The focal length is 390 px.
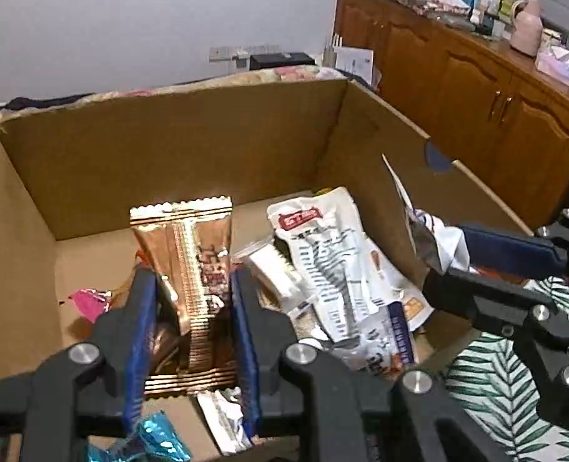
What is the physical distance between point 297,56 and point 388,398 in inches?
85.74

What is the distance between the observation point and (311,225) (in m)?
0.326

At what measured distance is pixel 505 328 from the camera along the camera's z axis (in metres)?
0.120

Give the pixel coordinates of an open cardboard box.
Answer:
(175, 140)

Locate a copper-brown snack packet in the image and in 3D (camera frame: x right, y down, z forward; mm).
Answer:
[190,259], at (-30, 9, 122)

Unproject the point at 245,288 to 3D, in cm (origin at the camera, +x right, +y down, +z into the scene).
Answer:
(-1.1, 1.7, 11.2)

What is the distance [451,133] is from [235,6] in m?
1.241

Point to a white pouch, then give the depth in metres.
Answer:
[331, 259], 0.301 metres

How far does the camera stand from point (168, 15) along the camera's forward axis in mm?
1597

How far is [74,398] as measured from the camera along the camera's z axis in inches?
2.48

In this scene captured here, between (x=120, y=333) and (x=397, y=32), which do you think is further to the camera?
(x=397, y=32)

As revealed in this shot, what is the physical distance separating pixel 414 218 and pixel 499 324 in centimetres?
5.2

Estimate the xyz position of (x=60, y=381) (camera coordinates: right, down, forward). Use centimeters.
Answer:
(-4.4, 3.3, 6.6)

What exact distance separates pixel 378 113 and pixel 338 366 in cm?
27.1

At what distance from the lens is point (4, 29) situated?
121.8 cm

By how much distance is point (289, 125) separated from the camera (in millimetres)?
335

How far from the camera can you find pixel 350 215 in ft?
1.086

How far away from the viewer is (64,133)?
0.239 metres

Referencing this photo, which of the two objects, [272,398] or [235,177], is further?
[235,177]

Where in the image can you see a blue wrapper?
(137, 447)

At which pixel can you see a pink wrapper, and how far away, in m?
[88,303], 0.229 m

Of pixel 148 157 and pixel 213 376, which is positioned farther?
pixel 148 157
